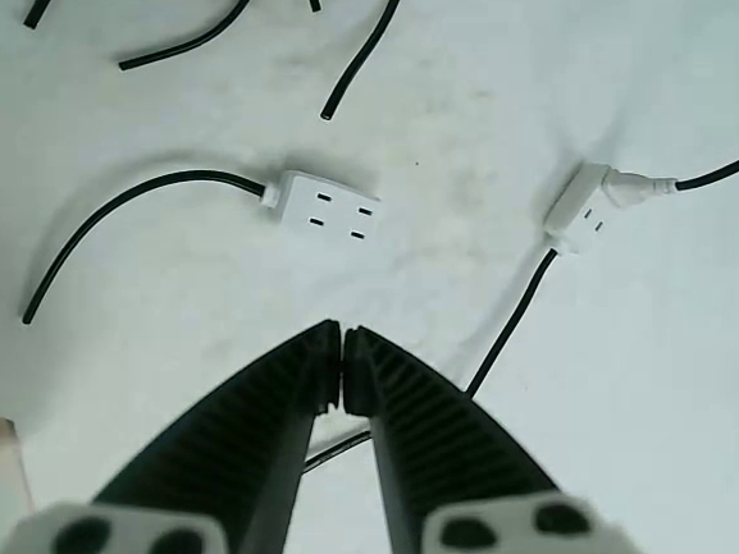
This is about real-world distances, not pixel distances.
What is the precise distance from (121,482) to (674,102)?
36.1 cm

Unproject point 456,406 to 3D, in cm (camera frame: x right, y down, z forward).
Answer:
(1.6, 2.3, 10.5)

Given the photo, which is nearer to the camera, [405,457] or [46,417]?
[405,457]

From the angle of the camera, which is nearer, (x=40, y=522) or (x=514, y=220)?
(x=40, y=522)

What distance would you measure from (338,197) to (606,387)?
0.222 m

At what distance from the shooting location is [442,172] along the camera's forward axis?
11.78 inches

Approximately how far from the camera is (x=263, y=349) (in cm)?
28.4

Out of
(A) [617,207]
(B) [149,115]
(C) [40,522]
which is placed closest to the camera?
(C) [40,522]

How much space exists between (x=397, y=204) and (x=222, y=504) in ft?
0.746

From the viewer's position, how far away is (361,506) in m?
0.337

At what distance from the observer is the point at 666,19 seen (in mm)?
328

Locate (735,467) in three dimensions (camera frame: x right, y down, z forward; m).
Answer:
(0.268, 0.139, 0.435)

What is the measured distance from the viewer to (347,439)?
0.323 metres

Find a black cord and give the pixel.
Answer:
(133, 193)

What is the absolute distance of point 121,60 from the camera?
0.775 feet

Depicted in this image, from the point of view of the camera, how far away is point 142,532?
7.3 cm

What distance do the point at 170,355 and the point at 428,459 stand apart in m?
0.202

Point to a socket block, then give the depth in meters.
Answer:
[324, 209], 0.261 meters

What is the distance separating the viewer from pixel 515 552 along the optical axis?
72 millimetres
